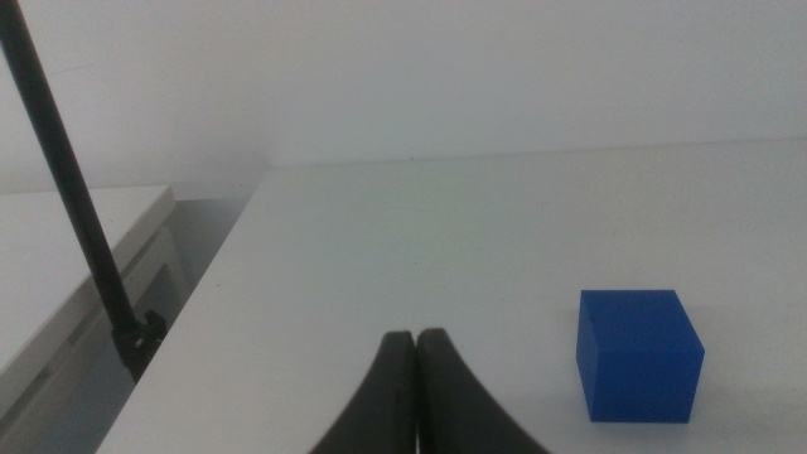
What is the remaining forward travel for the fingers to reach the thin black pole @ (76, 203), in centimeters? 28.8 cm.
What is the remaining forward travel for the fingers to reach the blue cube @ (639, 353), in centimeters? 13.9 cm.
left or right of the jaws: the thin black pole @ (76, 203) That's left.
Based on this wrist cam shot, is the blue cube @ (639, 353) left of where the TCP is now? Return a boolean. false
